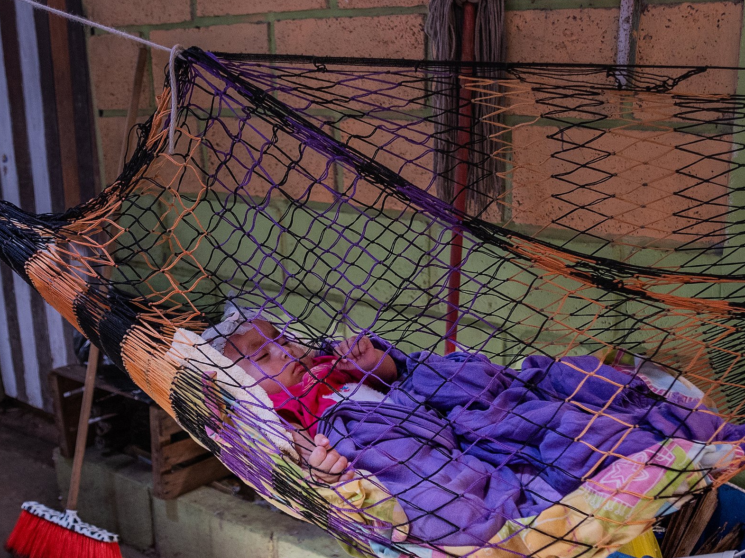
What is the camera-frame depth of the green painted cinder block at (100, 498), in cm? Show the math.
Edge pixels: (59, 498), (151, 498)
Real span across the line of sight ≈ 26.4 cm
Apparent span = 151 - 59 = 92 px
Focal length ≈ 810 px
Distance from the camera = focal length × real span / apparent span = 810 × 26.4 / 92 = 232.4 cm
